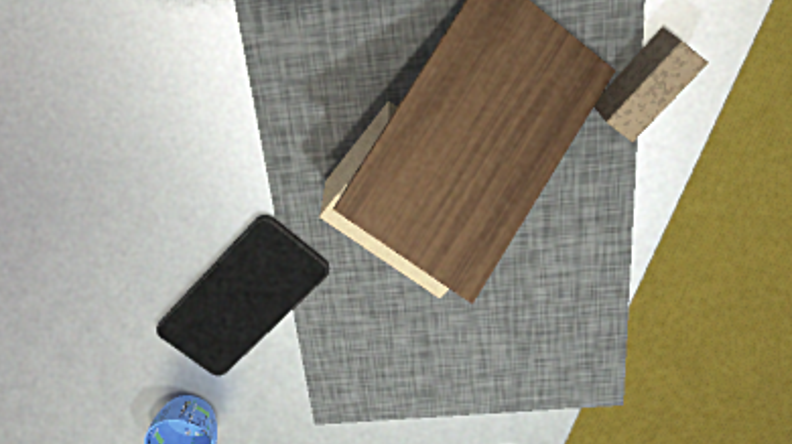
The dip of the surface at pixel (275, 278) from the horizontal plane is 0 deg.
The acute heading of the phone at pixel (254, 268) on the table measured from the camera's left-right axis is 46 deg.
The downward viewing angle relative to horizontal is 64 deg.
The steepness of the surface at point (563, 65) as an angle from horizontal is 31 deg.
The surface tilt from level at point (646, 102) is 0 deg.
